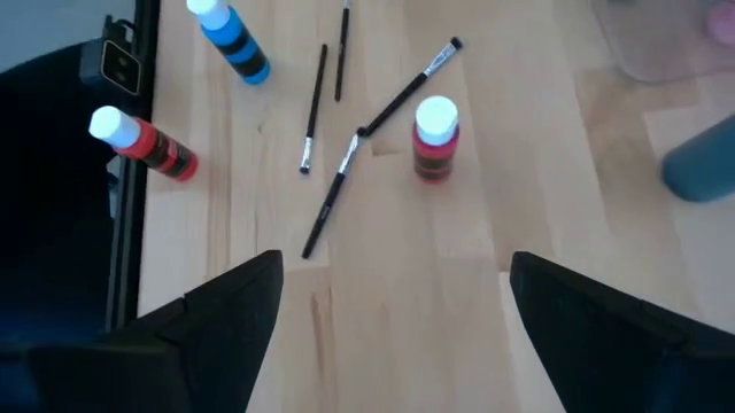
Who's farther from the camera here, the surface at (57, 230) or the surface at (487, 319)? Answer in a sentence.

Comparing the surface at (57, 230) with the surface at (487, 319), the object at greater depth is the surface at (57, 230).

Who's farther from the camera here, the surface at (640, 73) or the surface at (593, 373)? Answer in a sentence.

Comparing the surface at (640, 73) with the surface at (593, 373), the object at greater depth is the surface at (640, 73).

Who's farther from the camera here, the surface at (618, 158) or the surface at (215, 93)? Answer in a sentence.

Comparing the surface at (618, 158) with the surface at (215, 93), the object at greater depth is the surface at (215, 93).

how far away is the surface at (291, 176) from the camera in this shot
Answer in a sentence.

From the viewpoint of this photo, the surface at (291, 176) is 356 mm away.

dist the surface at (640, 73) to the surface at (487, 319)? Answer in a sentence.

Between the surface at (640, 73) and the surface at (487, 319), the distance is 255 mm.

